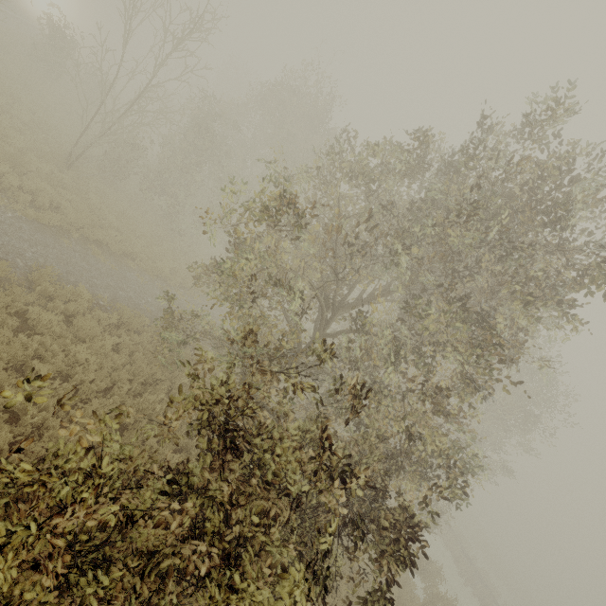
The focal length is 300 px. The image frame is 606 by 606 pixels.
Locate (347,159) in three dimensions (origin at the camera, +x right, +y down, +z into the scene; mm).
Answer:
(1145, -3732, 7883)

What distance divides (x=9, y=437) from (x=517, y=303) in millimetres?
9585

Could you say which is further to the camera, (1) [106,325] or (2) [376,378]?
(1) [106,325]

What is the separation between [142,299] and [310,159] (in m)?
13.4

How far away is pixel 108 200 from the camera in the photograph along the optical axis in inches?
625

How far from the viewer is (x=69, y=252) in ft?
36.1

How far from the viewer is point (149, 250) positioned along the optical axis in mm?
15812

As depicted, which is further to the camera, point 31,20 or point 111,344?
point 31,20

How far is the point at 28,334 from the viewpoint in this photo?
7688 mm

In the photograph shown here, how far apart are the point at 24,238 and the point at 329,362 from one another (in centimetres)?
1092

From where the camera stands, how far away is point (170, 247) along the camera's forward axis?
18406mm

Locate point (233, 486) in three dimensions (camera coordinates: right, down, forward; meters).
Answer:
(-0.81, 2.14, 3.54)

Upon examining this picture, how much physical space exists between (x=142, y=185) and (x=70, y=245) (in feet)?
25.9

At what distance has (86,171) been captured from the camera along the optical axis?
15164 millimetres

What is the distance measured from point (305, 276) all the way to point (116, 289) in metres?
8.47

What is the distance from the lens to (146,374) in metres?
9.24

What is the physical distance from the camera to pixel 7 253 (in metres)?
8.70

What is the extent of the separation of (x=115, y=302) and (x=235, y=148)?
52.5 ft

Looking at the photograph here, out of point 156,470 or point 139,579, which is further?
point 156,470

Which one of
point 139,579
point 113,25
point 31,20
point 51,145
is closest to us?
point 139,579

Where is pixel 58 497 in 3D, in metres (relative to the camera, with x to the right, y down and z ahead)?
(-1.56, 1.24, 1.93)

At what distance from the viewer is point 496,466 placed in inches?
822

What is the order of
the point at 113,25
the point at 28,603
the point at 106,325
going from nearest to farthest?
1. the point at 28,603
2. the point at 106,325
3. the point at 113,25
